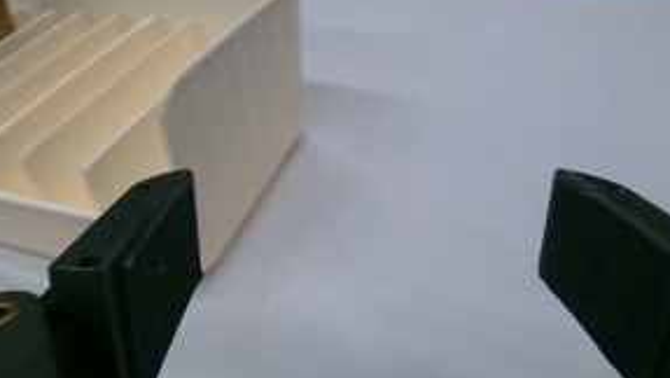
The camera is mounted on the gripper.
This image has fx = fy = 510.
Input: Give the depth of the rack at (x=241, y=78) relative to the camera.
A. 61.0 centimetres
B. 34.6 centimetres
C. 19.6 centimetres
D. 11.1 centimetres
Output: C
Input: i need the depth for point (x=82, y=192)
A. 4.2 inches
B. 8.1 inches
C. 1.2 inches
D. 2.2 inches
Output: B
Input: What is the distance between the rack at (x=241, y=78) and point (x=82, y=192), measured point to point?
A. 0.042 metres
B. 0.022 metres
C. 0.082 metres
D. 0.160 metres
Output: C
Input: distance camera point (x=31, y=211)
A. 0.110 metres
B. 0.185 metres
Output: B
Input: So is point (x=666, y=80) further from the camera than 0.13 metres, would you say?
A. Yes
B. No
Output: A
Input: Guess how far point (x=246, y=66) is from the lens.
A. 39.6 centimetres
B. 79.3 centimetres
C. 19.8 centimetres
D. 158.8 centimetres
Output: C
